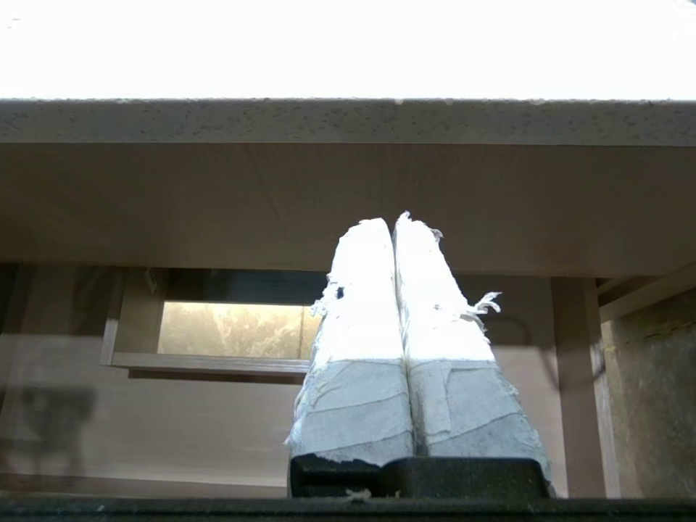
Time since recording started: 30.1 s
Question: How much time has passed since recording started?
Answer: 30.1 seconds

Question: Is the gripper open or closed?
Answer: The gripper is closed, with its two fingers side by side.

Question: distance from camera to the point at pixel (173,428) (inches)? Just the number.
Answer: 28.5

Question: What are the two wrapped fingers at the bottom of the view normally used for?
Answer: Gripping and holding objects

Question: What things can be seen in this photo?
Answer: A pale speckled countertop, wooden cabinetry, a tan marbled surface, and a gripper with two wrapped fingers.

